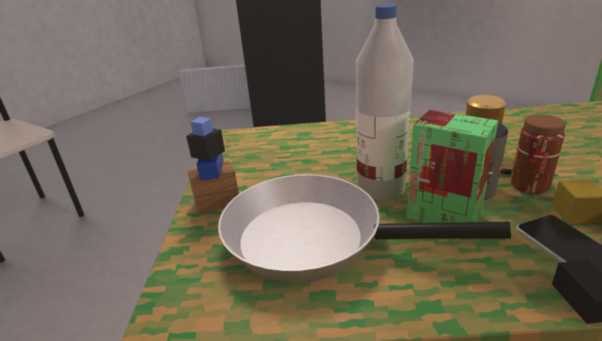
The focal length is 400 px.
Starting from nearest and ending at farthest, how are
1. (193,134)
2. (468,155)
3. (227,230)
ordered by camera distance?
(468,155), (227,230), (193,134)

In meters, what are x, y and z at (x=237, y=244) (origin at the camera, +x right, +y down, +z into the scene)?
(-0.096, 0.111, 0.611)

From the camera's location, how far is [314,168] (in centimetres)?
81.9

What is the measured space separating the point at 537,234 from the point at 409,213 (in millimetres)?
181

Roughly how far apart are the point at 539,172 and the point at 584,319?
0.883 ft

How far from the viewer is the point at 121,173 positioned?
241.6 cm

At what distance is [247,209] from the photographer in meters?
0.670

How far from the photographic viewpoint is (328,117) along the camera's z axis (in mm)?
2953

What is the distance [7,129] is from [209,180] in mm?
1733

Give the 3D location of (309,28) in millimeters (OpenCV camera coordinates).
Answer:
(42, -677, 1918)

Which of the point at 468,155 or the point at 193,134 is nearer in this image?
the point at 468,155

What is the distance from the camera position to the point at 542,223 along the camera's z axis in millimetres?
605

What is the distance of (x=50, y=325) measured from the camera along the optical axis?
1.438m

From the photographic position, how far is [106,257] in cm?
174.6

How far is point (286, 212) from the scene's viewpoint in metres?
0.686

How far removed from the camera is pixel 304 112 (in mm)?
2125

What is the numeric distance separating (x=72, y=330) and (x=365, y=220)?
4.229 ft

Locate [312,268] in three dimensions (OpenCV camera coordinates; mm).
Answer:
(14, 122, 505)

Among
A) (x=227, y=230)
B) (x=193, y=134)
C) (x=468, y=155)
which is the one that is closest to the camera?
(x=468, y=155)

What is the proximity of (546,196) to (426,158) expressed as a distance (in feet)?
0.843

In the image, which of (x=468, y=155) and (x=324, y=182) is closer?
(x=468, y=155)

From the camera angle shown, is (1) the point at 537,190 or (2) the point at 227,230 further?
(1) the point at 537,190

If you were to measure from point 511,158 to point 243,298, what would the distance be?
1.941ft
